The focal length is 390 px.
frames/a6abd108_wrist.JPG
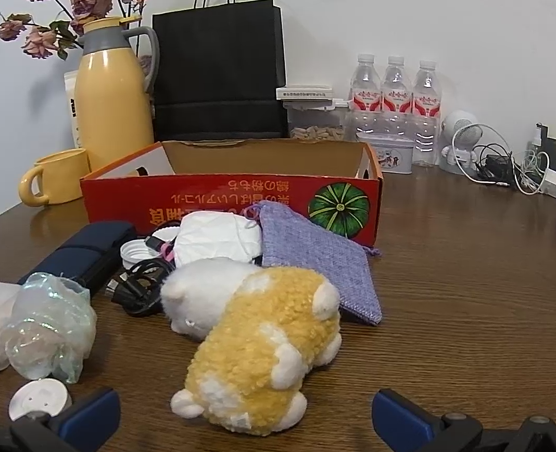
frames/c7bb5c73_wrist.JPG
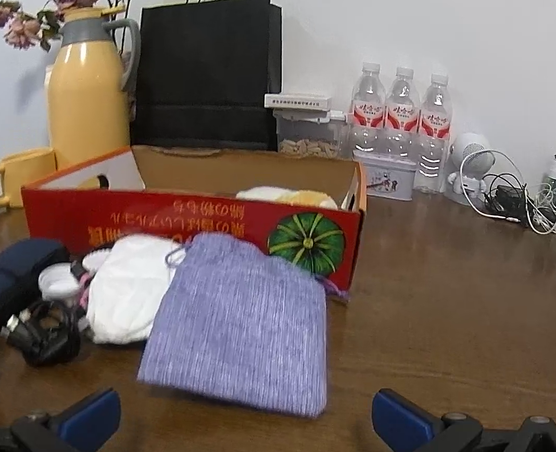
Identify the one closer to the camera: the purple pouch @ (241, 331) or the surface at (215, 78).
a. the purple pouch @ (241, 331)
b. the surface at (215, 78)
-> a.
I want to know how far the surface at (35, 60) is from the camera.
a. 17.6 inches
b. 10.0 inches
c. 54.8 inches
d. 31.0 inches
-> d.
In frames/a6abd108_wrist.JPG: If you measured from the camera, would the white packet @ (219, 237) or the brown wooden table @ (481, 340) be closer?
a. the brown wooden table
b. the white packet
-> a.
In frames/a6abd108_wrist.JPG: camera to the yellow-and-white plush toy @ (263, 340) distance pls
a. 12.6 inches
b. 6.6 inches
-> b.
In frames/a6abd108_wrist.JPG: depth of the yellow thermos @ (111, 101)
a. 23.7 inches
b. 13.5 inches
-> a.
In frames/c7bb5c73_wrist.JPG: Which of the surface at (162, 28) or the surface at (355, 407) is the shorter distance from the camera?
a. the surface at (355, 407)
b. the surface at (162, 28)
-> a.
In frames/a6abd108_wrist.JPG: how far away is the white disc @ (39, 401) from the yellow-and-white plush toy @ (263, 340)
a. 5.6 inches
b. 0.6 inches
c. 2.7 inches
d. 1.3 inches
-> a.
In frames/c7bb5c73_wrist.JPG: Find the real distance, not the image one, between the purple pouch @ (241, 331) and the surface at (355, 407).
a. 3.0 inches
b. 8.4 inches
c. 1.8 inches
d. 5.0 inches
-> a.
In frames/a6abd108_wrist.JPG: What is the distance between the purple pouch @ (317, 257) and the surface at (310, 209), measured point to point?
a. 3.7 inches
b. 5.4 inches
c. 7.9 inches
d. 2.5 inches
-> a.
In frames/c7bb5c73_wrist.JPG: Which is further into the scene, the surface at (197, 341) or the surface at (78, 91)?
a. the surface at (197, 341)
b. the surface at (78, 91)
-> b.
